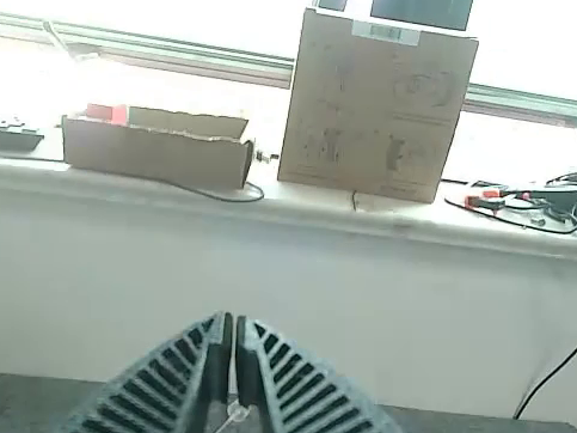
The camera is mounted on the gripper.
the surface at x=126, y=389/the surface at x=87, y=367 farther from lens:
the surface at x=87, y=367
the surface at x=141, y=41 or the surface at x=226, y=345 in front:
the surface at x=226, y=345
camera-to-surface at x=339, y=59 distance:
0.52 m
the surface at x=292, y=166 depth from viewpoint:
0.57 m
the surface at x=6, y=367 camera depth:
0.62 m
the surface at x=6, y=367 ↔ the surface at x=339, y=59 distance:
0.51 m
